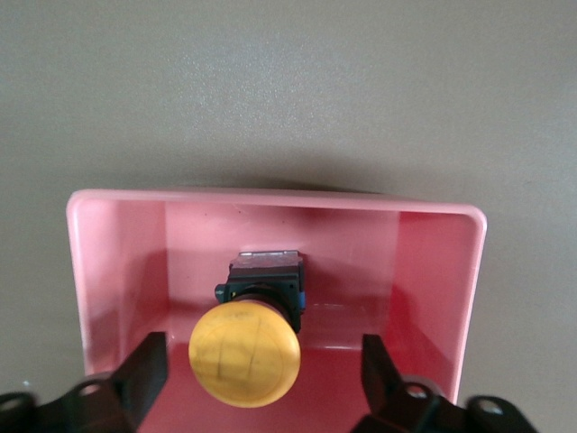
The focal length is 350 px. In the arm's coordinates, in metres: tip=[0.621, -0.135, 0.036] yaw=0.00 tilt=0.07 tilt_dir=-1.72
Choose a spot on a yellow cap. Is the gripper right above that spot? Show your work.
Yellow cap: pixel (244, 365)
Spot straight below the gripper: (267, 344)
Offset right in the picture ~ -0.004 m
Offset up in the picture ~ 0.019 m (as if seen from straight overhead; perspective puts the point's pixel below the landing spot)
Picture right, in the arm's axes = (cos(yaw), sin(yaw)) = (cos(0.00), sin(0.00)) = (1.000, 0.000)
Picture up, in the arm's axes = (-sin(yaw), cos(yaw)) = (0.000, 1.000)
Move = offset right * picture right + offset up * picture up = -0.004 * (1.000, 0.000) + 0.019 * (0.000, 1.000) = (-0.004, 0.019) m
Target = tip + move = (0.621, -0.135) + (-0.004, 0.019) = (0.617, -0.116) m
Length of the move = sqrt((-0.004)**2 + 0.019**2) = 0.019 m
Lined up (within 0.02 m)? 0.019 < 0.02, so yes
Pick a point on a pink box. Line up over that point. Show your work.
Pink box: pixel (118, 271)
Spot straight below the gripper: (267, 344)
Offset right in the picture ~ -0.060 m
Offset up in the picture ~ 0.040 m
Picture right, in the arm's axes = (cos(yaw), sin(yaw)) = (cos(0.00), sin(0.00)) = (1.000, 0.000)
Picture up, in the arm's axes = (-sin(yaw), cos(yaw)) = (0.000, 1.000)
Move = offset right * picture right + offset up * picture up = -0.060 * (1.000, 0.000) + 0.040 * (0.000, 1.000) = (-0.060, 0.040) m
Target = tip + move = (0.621, -0.135) + (-0.060, 0.040) = (0.561, -0.095) m
Length of the move = sqrt((-0.060)**2 + 0.040**2) = 0.072 m
Lined up to begin with (within 0.02 m)? 0.072 >= 0.02, so no
